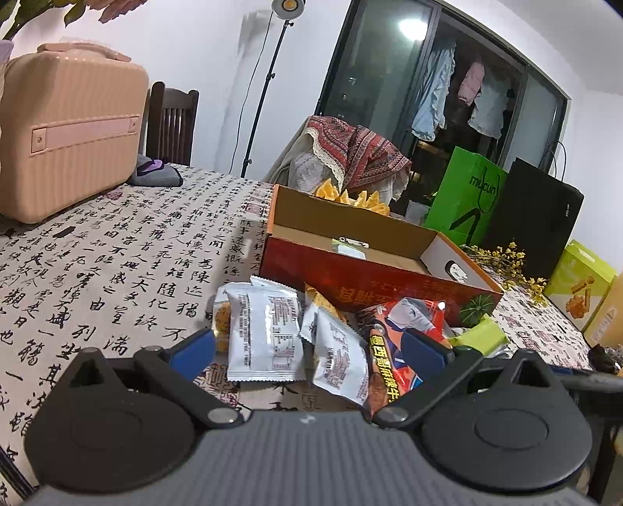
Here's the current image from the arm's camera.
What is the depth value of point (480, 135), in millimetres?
2785

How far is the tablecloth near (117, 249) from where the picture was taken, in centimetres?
30.0

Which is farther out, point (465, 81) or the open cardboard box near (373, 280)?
point (465, 81)

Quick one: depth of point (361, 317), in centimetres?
31.3

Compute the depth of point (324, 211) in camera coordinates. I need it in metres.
0.505

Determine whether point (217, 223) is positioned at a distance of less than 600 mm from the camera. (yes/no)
Yes.

